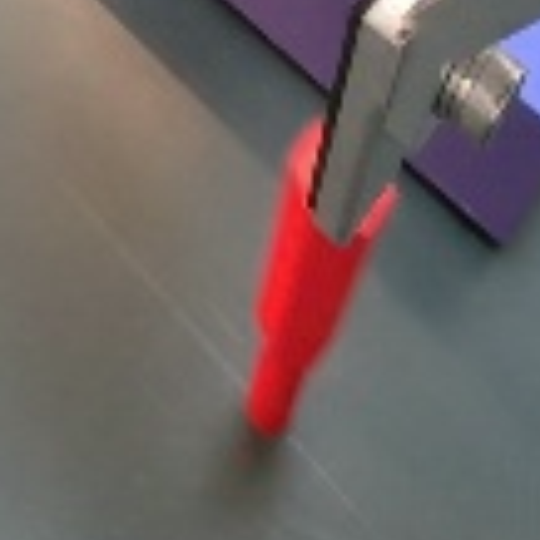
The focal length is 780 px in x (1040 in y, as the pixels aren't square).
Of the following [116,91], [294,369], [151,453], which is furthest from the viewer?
[116,91]

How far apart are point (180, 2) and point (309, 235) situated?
173 mm

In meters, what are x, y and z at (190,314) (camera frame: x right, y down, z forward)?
(-0.028, 0.011, 0.266)

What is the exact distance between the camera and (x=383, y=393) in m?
0.27

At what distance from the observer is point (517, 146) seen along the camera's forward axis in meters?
0.26

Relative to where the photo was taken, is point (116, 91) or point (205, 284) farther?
point (116, 91)

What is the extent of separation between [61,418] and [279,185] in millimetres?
104

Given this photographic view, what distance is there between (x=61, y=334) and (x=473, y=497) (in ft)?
0.45

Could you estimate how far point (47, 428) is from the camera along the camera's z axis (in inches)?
9.57

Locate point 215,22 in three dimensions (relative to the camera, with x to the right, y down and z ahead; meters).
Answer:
(-0.023, -0.078, 0.319)

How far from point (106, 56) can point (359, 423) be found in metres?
0.14

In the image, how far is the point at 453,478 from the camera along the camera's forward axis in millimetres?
261

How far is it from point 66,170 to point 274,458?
108mm

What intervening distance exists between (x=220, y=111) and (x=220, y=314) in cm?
6.7

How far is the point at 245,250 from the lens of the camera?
28.0 cm

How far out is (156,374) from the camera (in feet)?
0.84

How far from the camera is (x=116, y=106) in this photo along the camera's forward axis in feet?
0.97

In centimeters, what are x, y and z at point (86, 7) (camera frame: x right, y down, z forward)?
(-7.6, -8.2, 31.1)

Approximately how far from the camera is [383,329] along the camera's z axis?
10.92 inches

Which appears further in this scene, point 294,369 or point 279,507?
point 279,507

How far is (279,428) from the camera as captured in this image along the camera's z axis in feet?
0.83

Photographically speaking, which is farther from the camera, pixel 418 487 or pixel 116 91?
pixel 116 91

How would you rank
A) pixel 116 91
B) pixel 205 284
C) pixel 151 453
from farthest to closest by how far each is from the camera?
pixel 116 91, pixel 205 284, pixel 151 453
